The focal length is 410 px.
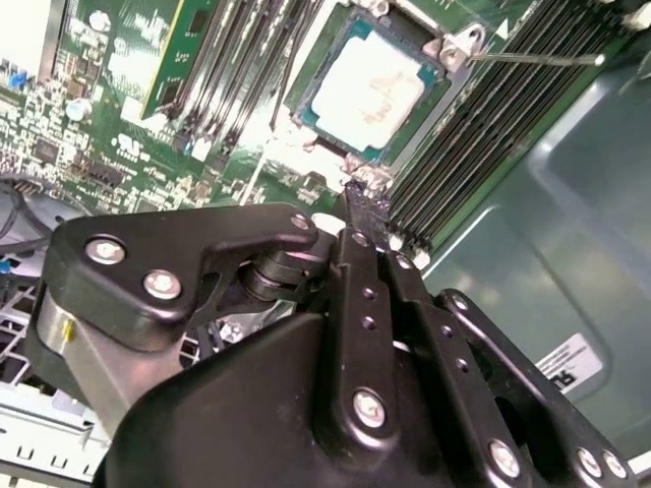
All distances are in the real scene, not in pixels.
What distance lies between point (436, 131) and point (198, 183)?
131 millimetres

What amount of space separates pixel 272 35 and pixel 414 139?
0.086m

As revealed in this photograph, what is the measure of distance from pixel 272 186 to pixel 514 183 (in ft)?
0.431

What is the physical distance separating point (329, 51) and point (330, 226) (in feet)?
0.306

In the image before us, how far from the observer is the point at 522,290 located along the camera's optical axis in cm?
17.9

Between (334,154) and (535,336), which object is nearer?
(535,336)

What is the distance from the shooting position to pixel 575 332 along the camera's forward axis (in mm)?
148

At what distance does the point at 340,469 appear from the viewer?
0.059m

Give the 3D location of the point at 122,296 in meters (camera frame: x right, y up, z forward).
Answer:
(-0.032, -0.009, 0.065)

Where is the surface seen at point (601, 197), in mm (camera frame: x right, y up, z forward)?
(115, 18, 165)

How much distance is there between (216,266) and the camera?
9.3 centimetres

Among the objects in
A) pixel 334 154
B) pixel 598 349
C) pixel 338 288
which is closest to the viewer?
pixel 338 288

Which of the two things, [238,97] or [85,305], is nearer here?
[85,305]

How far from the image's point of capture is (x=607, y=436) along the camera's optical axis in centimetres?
12.0

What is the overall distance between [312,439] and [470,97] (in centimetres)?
18.5

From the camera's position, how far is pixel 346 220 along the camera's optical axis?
147 mm

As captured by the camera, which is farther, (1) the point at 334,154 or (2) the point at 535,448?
(1) the point at 334,154

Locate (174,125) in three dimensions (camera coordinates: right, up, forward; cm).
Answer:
(-7.2, 5.6, 19.4)

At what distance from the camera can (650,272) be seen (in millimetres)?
134

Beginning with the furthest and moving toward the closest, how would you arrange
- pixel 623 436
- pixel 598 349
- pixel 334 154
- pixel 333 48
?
1. pixel 334 154
2. pixel 333 48
3. pixel 598 349
4. pixel 623 436

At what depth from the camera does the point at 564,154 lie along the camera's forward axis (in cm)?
19.5

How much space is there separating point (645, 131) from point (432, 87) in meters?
0.089

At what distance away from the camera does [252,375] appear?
6.7 cm
